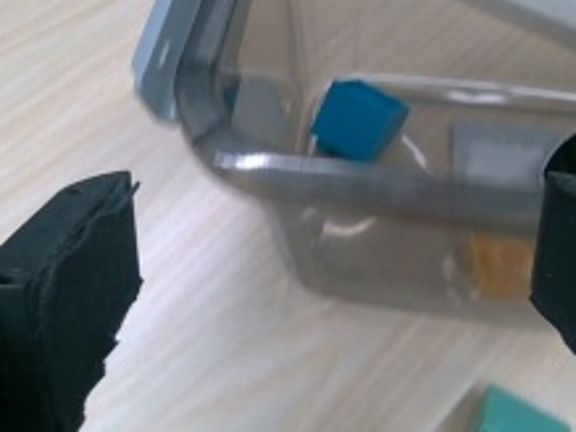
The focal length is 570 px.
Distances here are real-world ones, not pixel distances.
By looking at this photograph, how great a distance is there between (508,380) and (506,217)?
13.4 centimetres

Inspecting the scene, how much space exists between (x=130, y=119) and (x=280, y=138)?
0.10 meters

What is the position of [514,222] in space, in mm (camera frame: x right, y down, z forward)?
(50, 1, 126)

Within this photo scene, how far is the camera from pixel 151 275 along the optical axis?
264 millimetres

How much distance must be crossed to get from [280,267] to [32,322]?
197 mm

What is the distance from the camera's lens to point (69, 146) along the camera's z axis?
29.9 cm

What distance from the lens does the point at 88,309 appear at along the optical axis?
0.262ft

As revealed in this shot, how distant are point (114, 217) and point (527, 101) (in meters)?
0.26

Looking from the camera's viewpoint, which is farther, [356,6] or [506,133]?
[356,6]

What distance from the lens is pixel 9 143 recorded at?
302 mm

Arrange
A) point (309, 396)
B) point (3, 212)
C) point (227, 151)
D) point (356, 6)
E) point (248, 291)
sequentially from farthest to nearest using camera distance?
point (356, 6), point (3, 212), point (248, 291), point (309, 396), point (227, 151)

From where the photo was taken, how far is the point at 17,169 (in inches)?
11.55

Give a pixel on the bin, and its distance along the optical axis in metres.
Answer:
(466, 201), 0.128 metres

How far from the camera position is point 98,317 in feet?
0.27

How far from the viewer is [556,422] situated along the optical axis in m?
0.21

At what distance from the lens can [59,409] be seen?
2.85 inches

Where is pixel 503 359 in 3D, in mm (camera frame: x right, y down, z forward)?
(89, 59, 238)

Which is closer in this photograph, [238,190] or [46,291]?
[46,291]
